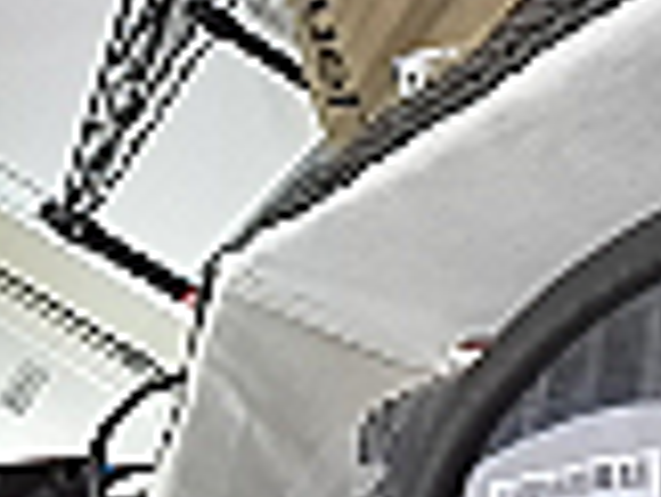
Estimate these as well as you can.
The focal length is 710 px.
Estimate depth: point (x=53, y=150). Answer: The range from the camera to point (x=53, y=150) is 1343 mm.
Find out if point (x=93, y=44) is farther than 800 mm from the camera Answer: yes
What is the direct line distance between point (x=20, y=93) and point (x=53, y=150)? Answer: Point (x=53, y=150) lies at a distance from point (x=20, y=93) of about 146 mm.
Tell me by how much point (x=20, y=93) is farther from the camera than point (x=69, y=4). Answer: The difference in camera distance, point (x=20, y=93) minus point (x=69, y=4), is 237 mm.
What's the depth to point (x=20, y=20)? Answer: Point (x=20, y=20) appears at a camera distance of 1054 mm.
